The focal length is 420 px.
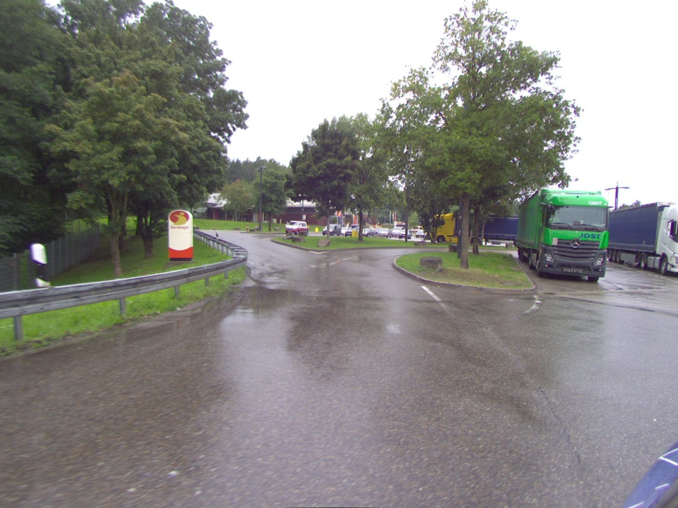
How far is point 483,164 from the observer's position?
17.8 meters

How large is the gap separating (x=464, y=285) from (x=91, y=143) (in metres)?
15.9

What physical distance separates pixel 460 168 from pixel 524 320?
368 inches

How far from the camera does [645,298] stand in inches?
487

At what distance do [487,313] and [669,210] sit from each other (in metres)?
21.7

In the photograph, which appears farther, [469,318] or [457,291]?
[457,291]

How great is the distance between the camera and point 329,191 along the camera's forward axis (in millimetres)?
35246

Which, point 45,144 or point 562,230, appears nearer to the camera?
point 562,230

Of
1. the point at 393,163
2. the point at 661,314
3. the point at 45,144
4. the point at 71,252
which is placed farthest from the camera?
the point at 71,252

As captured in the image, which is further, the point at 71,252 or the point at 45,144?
the point at 71,252

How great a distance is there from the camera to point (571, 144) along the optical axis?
17274 mm

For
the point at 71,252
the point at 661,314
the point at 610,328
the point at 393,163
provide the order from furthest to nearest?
the point at 71,252
the point at 393,163
the point at 661,314
the point at 610,328

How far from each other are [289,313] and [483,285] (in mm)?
7029

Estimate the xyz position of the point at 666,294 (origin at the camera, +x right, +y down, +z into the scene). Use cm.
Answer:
(1052, 127, 1365)

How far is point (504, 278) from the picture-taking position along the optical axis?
15.1m

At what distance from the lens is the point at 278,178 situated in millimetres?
65888

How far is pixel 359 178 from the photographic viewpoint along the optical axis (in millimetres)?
45475

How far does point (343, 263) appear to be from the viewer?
20.7m

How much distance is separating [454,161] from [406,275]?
4370mm

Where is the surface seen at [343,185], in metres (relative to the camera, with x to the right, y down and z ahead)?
(0.40, -5.86, 37.27)

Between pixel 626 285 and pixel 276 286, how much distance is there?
1339cm

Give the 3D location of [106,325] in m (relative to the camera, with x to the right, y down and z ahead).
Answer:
(-3.75, 1.10, 6.74)

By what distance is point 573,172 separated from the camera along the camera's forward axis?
16420 mm
